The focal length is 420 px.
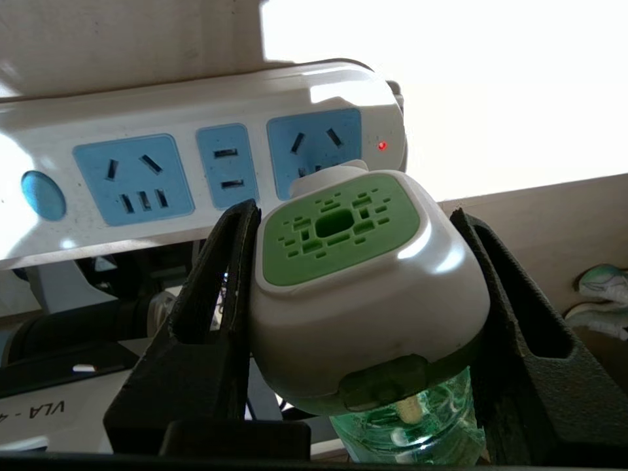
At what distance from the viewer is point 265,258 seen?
93 mm

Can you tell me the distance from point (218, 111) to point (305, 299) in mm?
96

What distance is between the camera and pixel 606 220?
4.093 ft

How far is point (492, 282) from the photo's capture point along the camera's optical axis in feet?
0.285

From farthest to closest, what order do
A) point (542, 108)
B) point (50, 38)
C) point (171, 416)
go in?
point (542, 108), point (50, 38), point (171, 416)

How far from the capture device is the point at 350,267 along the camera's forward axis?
81 millimetres

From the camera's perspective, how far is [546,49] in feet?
0.563

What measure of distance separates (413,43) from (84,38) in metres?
0.121

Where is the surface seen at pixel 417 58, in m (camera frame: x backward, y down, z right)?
(-0.168, -0.071, 0.042)

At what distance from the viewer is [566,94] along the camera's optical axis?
0.608 feet

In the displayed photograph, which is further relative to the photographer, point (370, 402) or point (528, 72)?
point (528, 72)

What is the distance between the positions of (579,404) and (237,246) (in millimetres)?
74

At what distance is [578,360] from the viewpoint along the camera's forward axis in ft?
0.232

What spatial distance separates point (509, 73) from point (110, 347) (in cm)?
42.3

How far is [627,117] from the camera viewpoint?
19.7 centimetres

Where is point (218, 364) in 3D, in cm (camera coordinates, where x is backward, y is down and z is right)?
(-7.3, 2.2, -1.6)

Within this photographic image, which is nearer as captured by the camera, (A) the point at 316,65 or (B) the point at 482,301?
(B) the point at 482,301

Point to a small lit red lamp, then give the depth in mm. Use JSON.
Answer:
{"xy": [383, 145], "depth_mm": 171}
